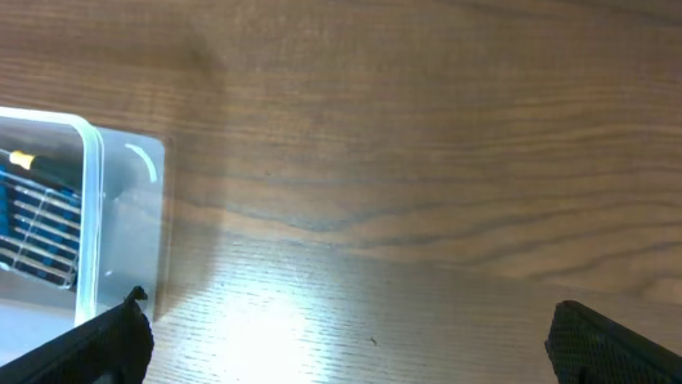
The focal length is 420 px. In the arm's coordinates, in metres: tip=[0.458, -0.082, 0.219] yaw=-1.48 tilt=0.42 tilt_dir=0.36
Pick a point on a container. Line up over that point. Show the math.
Container: at (3, 312)
Where the gripper would land: (383, 221)
Error right in the picture ≈ -0.341 m
Error up in the picture ≈ -0.090 m
Picture right, in the arm's axes = (cos(yaw), sin(yaw)) = (cos(-1.48), sin(-1.48)) = (0.091, -0.996)
Picture up, in the arm's axes = (-sin(yaw), cos(yaw)) = (0.996, 0.091)
Move = error right × picture right + error up × picture up = -0.341 × (0.091, -0.996) + (-0.090) × (0.996, 0.091) = (-0.121, 0.331) m
Goal = tip + move = (0.458, -0.082) + (-0.121, 0.331) = (0.337, 0.249) m
Distance to move = √((-0.121)² + 0.331²) = 0.352 m
Lined up already (within 0.02 m)? 0.352 ≥ 0.02, so no
